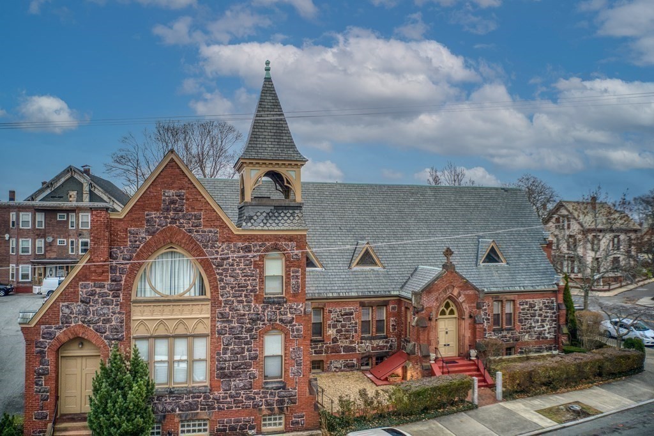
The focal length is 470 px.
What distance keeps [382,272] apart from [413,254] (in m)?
2.28

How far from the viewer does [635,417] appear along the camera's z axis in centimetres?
1792

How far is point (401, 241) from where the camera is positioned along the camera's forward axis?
2480 cm

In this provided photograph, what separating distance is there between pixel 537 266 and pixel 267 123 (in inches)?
681

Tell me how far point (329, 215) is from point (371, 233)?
2377 millimetres

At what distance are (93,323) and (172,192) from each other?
4883 millimetres

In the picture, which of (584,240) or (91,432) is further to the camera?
(584,240)

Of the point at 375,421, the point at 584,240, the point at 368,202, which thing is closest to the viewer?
the point at 375,421

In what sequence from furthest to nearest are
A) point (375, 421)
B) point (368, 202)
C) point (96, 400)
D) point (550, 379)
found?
1. point (368, 202)
2. point (550, 379)
3. point (375, 421)
4. point (96, 400)

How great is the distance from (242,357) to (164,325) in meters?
2.83

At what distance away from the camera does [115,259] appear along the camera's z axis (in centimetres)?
1531

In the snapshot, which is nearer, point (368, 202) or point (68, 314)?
point (68, 314)

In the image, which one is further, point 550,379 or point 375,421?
point 550,379

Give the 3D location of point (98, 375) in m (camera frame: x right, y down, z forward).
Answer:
(-7.06, 4.87, 14.57)

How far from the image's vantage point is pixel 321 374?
70.1 feet

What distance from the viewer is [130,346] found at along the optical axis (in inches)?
610

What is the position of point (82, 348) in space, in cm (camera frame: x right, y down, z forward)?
(-806, 429, 1556)

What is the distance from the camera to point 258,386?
16.3m

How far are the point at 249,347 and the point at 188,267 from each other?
11.3ft

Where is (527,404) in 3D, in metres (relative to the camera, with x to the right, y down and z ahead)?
(8.16, 7.56, 19.16)

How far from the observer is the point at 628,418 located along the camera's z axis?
17875 millimetres

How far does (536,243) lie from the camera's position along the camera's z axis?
2697 cm

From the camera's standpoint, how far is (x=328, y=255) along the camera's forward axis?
2311cm
